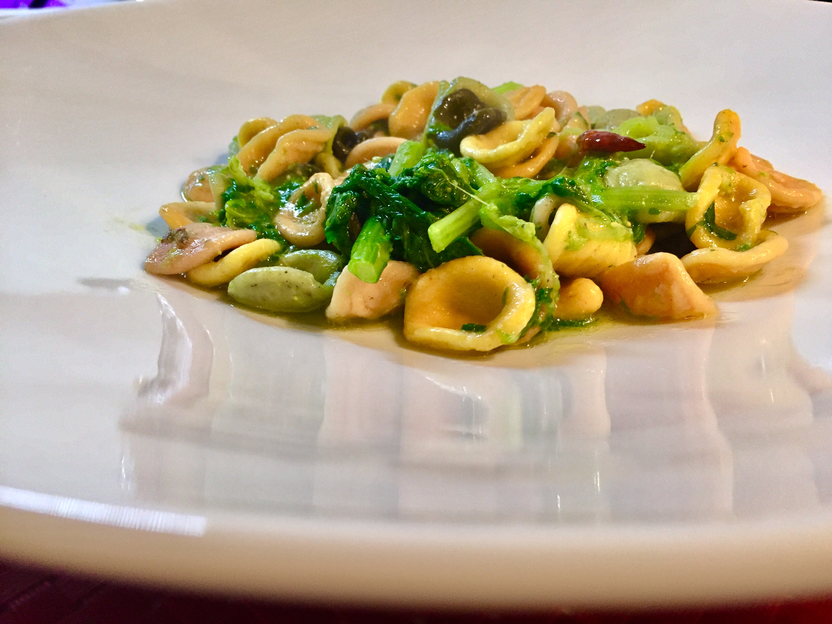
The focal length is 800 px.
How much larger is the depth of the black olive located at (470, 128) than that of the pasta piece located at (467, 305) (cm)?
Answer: Approximately 3.2 centimeters
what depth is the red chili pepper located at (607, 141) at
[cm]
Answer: Approximately 18.0 centimeters
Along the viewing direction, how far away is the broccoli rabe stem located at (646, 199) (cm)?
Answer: Approximately 16.9 centimeters
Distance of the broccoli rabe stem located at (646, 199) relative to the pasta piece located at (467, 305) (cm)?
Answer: Approximately 4.6 centimeters
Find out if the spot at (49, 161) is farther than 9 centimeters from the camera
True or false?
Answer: True
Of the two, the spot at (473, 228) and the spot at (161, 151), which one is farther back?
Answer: The spot at (161, 151)
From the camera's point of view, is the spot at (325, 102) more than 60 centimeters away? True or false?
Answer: False
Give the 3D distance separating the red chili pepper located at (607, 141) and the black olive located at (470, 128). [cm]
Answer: Approximately 3.2 centimeters
